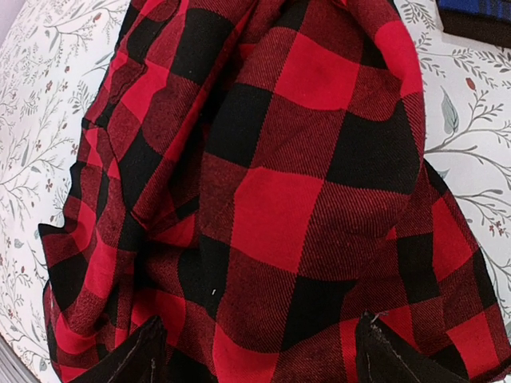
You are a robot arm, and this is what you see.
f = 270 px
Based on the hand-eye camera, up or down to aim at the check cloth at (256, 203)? up
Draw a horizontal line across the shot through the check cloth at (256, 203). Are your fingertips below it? yes
